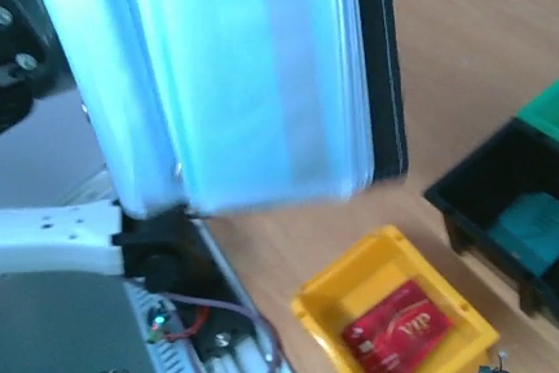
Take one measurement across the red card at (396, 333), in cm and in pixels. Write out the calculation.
Real span ≈ 7.0 cm
Endpoints: (373, 307), (421, 361)
Span in pixels = √((421 - 373)² + (361 - 307)²) = 72 px
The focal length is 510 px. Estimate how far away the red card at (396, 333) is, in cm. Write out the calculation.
Depth = focal length · real span / span in pixels = 510 · 7.0 / 72 = 49.6 cm
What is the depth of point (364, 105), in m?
0.14
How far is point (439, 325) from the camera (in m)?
0.47
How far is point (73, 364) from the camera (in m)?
0.62
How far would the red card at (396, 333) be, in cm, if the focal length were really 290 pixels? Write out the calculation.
Depth = focal length · real span / span in pixels = 290 · 7.0 / 72 = 28.2 cm
